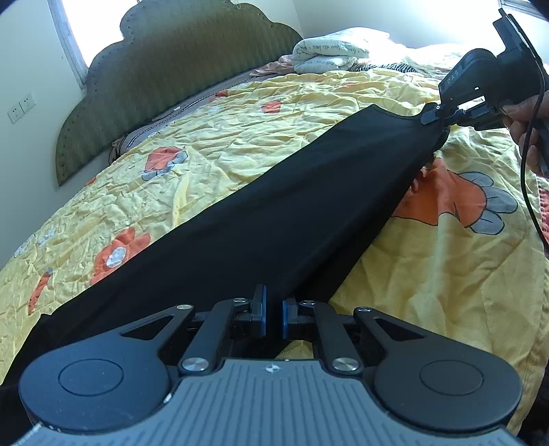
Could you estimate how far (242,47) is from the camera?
1.477 meters

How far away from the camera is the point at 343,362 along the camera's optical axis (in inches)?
2.45

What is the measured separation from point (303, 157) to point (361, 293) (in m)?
0.177

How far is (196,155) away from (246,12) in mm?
1746

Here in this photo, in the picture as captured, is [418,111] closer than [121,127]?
Yes

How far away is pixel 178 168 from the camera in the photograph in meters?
0.404

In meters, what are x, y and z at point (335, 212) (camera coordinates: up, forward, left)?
(0.014, 0.199, -0.051)

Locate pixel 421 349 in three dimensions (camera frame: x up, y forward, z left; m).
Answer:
(-0.037, 0.063, -0.047)

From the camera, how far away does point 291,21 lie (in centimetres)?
167.5

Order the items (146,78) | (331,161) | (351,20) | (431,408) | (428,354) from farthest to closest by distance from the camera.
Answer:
(351,20) > (146,78) > (331,161) > (428,354) > (431,408)

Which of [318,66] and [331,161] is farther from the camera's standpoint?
[318,66]

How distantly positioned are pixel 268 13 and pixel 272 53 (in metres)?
0.392

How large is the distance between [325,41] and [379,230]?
3.139 feet

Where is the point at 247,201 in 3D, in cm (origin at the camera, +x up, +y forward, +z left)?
(2.8, 24.8, 2.3)

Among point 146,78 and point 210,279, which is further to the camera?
point 146,78

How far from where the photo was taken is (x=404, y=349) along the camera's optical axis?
65 millimetres

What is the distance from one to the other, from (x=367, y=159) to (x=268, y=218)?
0.114 metres

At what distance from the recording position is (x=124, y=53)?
100.8cm

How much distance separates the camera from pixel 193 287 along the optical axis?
0.617 ft

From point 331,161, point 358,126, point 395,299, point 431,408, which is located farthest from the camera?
point 358,126

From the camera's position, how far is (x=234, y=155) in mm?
366

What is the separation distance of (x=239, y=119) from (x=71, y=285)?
1.477ft

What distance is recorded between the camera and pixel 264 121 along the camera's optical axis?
45.8cm
